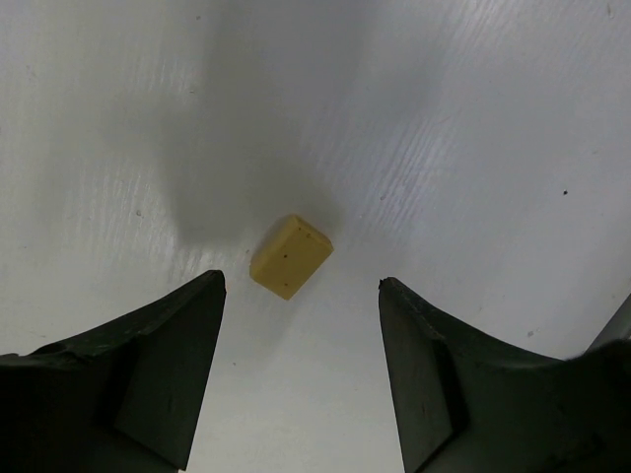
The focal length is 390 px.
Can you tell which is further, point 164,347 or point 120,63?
point 120,63

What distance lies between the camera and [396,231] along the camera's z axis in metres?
0.181

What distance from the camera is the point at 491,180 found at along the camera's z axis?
0.177 m

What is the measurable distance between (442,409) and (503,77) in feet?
0.460

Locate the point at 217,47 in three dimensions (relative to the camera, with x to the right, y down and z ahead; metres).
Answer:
(-0.035, -0.070, 0.139)

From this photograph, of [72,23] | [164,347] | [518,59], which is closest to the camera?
[164,347]

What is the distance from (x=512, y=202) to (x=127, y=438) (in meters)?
0.179

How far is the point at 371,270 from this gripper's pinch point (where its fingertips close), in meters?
0.050

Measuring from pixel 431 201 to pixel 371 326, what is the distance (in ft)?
0.235

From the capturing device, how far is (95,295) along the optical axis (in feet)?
0.563

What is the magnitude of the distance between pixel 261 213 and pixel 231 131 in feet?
0.119

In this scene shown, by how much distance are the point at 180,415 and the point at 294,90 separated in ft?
0.387

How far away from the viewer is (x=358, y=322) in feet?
0.654

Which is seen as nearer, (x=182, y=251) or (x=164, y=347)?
(x=164, y=347)

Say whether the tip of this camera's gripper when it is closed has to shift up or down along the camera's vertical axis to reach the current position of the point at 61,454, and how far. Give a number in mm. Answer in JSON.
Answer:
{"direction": "down", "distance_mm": 18}

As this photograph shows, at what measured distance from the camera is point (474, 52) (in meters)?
0.153

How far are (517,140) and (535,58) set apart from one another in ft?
0.109

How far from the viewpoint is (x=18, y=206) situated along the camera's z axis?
15.2 centimetres

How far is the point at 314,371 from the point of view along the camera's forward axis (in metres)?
0.209

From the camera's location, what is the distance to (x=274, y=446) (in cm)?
22.9

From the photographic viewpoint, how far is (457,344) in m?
0.081

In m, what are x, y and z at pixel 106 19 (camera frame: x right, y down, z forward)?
(-0.071, -0.075, 0.131)

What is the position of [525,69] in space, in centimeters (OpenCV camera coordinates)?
(8.7, -7.1, 15.8)

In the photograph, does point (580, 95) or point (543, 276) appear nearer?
point (580, 95)

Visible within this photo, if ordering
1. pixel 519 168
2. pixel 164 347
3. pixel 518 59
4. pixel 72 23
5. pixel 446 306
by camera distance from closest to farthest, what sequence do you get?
pixel 164 347 → pixel 72 23 → pixel 518 59 → pixel 519 168 → pixel 446 306

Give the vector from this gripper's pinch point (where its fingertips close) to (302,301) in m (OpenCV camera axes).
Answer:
(0.000, 0.013, 0.040)

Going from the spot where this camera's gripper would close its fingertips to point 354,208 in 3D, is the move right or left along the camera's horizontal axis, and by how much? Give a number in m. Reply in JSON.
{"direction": "right", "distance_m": 0.023}
